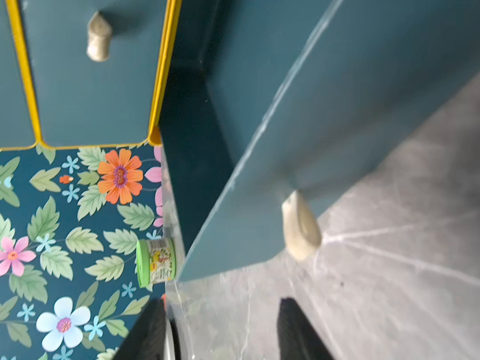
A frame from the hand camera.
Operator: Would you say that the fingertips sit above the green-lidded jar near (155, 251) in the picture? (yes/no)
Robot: No.
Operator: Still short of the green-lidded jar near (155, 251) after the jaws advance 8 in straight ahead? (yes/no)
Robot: Yes
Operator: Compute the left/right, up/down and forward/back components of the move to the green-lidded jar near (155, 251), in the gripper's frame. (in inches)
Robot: Move the gripper 3.5 in to the left, 10.3 in down and 11.3 in forward.
